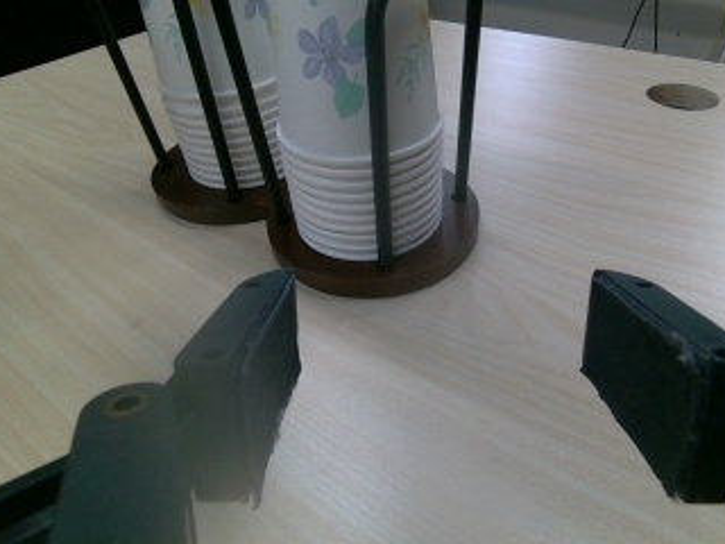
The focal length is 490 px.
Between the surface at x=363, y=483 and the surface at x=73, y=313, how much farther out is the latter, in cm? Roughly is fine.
Around 8 centimetres.
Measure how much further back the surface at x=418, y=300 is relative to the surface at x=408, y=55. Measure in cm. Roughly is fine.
Around 4 centimetres.
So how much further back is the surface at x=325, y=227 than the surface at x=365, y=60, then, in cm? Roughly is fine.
Around 6 centimetres.
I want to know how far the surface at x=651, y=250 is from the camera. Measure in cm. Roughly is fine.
Around 23 centimetres.
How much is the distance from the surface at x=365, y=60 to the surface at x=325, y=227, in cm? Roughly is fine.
Around 8 centimetres.
